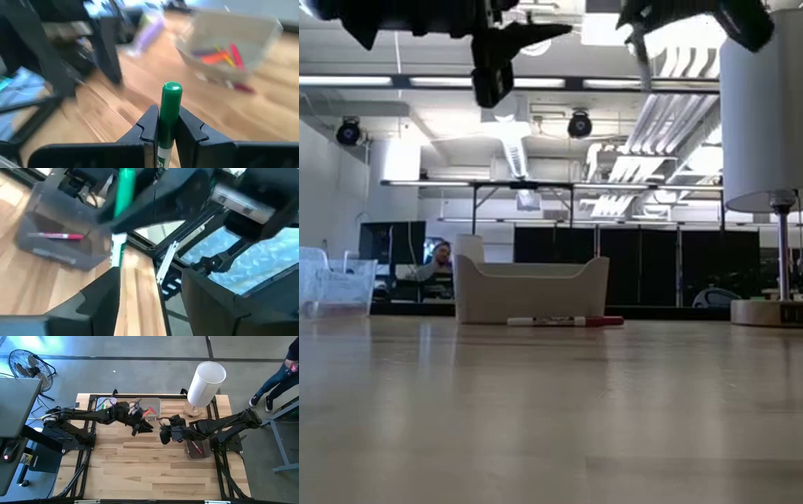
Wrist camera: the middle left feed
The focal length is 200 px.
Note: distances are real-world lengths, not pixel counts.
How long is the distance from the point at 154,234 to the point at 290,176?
2.046 ft

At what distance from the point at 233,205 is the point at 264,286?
2.174m

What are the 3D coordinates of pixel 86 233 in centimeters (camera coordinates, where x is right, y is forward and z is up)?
(-17.3, 52.6, 5.0)

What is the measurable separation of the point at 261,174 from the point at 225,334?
0.369ft

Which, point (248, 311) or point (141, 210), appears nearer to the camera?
point (248, 311)

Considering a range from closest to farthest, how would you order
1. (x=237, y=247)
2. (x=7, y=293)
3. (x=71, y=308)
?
(x=71, y=308)
(x=7, y=293)
(x=237, y=247)

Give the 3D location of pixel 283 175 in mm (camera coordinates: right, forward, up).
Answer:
(87, 131, 50)

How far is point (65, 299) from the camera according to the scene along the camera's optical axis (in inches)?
14.77

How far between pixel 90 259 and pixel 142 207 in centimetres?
31.2

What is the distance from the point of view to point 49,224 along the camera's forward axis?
453 mm

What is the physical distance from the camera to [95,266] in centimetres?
44.6

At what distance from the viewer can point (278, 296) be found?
1912 mm

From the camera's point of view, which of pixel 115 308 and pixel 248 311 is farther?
pixel 115 308

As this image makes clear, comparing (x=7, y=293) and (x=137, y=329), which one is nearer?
(x=7, y=293)

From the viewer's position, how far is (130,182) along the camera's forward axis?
13.9 centimetres

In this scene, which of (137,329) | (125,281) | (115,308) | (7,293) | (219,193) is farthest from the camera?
(125,281)

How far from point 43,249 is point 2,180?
0.219 metres

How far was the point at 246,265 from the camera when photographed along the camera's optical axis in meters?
2.202

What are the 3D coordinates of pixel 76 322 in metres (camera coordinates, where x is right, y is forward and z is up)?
(-0.016, 0.044, -0.016)

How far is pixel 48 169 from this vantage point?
1.895ft

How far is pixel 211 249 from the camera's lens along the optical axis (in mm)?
2551

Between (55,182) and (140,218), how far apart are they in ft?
1.570

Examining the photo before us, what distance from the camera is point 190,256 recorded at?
2.768m
